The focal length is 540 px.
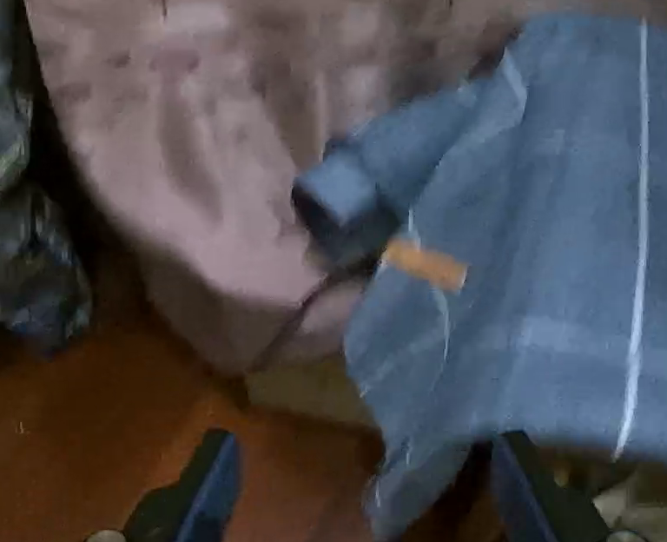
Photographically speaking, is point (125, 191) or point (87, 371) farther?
point (87, 371)

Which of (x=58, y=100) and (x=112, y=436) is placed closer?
(x=58, y=100)

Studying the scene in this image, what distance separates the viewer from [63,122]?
1.759 ft

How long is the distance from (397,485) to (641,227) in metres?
0.180

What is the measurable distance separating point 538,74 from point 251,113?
29.0 centimetres

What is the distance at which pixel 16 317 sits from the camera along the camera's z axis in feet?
2.434

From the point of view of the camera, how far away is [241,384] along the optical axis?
748 millimetres

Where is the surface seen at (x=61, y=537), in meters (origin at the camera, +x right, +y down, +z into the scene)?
(-0.368, 0.346, 0.578)

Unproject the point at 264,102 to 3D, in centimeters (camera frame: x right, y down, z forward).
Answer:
(-6.9, -16.6, 50.6)

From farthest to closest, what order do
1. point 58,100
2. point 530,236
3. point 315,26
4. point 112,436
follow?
1. point 112,436
2. point 58,100
3. point 315,26
4. point 530,236

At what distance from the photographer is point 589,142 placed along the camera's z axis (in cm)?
24.4

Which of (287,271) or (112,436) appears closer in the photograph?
(287,271)

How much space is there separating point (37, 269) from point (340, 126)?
48.8cm

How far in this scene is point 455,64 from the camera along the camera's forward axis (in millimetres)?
469

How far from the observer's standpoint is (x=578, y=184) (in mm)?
220

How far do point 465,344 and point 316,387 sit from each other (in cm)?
46.3

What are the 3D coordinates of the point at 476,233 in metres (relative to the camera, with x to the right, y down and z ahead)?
(0.109, -0.030, 0.400)

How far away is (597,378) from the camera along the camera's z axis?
5.88 inches

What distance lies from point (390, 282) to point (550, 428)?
12.28 inches

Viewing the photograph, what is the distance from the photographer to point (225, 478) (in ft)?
0.326

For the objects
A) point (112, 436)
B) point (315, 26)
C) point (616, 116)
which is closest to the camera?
point (616, 116)

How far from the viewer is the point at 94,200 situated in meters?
0.581

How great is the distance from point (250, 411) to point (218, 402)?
0.051 meters
